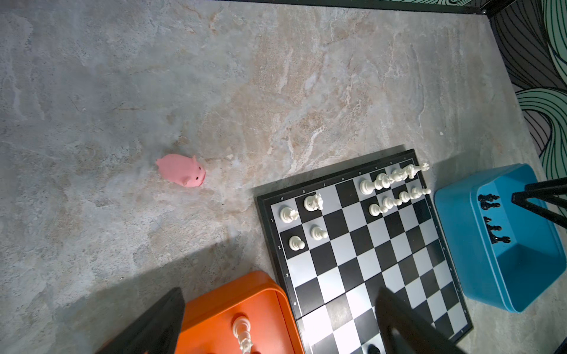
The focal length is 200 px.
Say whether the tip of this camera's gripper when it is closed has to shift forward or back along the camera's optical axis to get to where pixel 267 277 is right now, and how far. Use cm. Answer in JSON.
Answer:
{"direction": "forward", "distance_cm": 12.9}

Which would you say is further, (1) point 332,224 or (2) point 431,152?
(2) point 431,152

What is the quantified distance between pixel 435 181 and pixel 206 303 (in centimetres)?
40.8

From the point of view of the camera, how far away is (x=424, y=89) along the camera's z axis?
39.5 cm

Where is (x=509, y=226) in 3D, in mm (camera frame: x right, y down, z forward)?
(465, 83, 403)

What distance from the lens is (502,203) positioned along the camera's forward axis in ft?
1.333

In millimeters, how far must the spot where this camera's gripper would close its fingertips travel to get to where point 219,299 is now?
130

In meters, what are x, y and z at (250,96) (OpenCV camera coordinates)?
(-0.041, -0.111, 0.277)

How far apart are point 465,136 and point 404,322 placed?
0.497m

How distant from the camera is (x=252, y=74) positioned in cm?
28.3

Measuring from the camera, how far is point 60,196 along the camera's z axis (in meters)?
0.197

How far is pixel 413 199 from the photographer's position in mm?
317

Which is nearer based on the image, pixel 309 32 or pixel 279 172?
pixel 279 172

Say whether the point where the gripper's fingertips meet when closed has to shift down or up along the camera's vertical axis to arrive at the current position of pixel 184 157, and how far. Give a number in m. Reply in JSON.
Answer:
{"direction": "up", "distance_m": 0.076}

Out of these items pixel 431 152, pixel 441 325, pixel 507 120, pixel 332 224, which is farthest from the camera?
pixel 507 120

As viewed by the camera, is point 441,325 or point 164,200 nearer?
point 164,200

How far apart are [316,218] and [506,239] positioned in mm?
371

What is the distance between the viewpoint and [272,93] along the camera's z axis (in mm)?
288

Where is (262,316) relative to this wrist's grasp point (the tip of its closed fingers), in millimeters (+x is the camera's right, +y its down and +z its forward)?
(-20, 96, 140)

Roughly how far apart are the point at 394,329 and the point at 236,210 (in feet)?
0.644

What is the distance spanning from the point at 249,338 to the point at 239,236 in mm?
97

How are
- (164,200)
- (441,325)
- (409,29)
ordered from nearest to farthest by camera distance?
(164,200)
(441,325)
(409,29)

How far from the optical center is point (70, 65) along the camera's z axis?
8.53 inches

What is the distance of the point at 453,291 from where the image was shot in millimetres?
314

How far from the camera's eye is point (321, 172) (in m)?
0.292

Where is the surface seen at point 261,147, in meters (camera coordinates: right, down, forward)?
(-0.025, -0.043, 0.270)

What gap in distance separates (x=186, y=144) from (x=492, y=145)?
2.001ft
